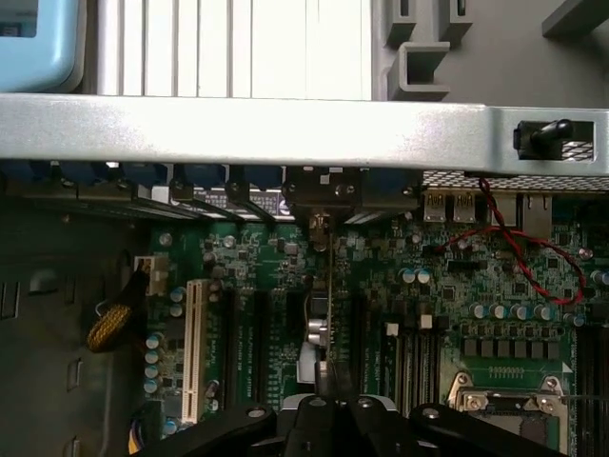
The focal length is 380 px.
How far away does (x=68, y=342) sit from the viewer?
0.580ft

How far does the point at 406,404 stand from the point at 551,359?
9.6 centimetres

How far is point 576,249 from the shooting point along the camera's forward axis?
9.39 inches

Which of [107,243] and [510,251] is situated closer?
[107,243]

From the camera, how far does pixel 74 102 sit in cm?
9.3

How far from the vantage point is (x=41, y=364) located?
0.16m

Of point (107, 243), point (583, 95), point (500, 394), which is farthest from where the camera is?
point (583, 95)

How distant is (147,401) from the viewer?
23.8 cm

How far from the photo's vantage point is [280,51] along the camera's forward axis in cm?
26.4

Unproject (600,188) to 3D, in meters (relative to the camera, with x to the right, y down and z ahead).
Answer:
(0.159, -0.024, 0.198)

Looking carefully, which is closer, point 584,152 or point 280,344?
point 584,152

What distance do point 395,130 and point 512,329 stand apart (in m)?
0.20

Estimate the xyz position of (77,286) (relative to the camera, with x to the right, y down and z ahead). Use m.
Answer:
(-0.111, 0.026, 0.183)

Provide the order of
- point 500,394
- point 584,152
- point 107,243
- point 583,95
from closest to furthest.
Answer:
point 584,152
point 107,243
point 500,394
point 583,95

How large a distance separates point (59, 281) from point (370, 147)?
6.11 inches

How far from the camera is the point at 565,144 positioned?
92 mm

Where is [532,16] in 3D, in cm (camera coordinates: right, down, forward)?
(16.0, -15.1, 25.9)

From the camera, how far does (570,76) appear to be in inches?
10.09

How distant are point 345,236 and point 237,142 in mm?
158

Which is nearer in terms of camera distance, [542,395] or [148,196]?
[148,196]

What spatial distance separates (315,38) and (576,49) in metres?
0.18

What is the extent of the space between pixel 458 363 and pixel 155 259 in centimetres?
19.9

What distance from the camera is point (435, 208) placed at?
226 millimetres
